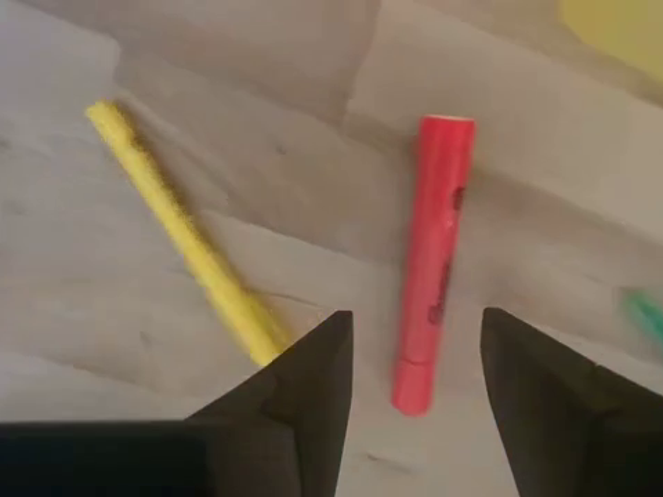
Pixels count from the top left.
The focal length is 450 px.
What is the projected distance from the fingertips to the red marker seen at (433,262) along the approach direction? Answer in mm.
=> It's 53 millimeters.
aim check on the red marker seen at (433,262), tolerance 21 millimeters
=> yes
